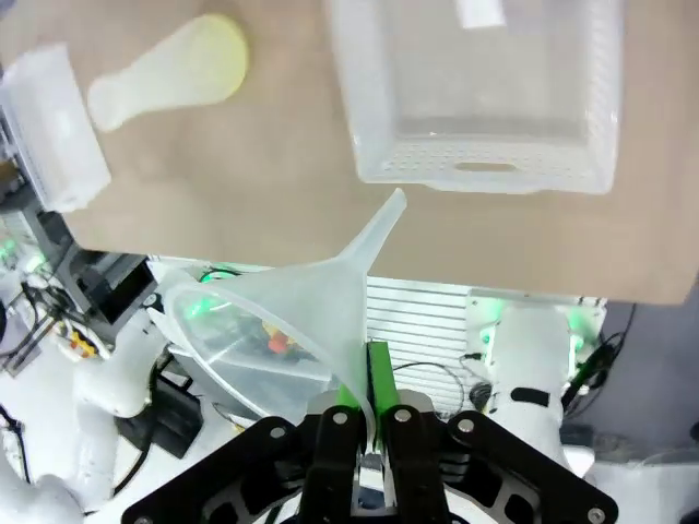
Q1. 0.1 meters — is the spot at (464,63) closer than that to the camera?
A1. no

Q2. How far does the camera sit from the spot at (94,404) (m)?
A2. approximately 0.691 meters

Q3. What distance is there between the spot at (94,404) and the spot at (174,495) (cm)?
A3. approximately 83.1 centimeters

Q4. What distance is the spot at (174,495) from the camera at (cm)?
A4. approximately 8.0 centimeters

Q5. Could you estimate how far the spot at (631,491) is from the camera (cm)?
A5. approximately 167.1 centimeters

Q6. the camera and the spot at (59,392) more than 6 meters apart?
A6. no

